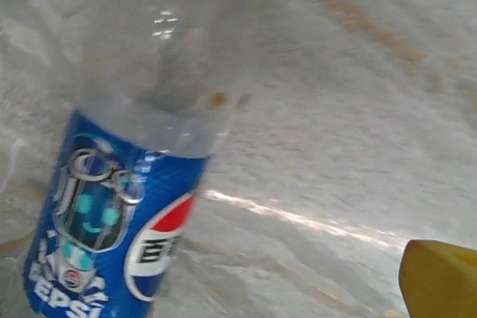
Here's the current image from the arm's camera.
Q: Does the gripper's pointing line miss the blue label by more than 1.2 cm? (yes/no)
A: Yes
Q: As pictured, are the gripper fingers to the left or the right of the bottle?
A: Right
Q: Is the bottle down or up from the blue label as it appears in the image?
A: Up
